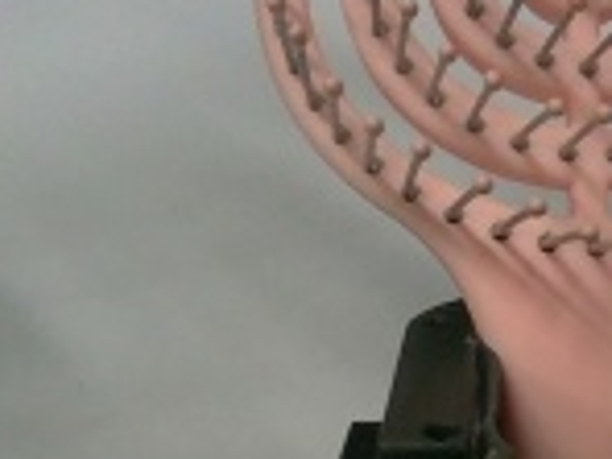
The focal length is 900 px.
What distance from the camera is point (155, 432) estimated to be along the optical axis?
257 mm

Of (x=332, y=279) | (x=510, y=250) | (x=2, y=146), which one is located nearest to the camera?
(x=510, y=250)

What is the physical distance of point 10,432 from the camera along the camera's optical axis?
0.271m

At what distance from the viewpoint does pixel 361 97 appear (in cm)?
39.9

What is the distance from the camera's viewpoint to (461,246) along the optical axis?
7.8 centimetres

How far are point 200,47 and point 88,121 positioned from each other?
0.230 feet

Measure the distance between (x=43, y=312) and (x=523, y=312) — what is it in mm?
258

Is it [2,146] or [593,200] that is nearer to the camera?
[593,200]

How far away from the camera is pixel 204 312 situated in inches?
11.61

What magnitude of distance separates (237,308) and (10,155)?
0.156 m

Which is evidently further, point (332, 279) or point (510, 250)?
point (332, 279)

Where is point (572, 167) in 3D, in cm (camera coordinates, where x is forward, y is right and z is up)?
(7.7, 2.3, 0.6)

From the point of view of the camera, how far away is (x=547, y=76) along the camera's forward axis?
0.253ft

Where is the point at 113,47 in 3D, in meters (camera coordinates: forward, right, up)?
(0.473, -0.089, 0.086)

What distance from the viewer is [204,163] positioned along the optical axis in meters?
0.368

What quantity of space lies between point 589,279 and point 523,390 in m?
0.014

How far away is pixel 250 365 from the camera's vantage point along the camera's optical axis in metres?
0.270

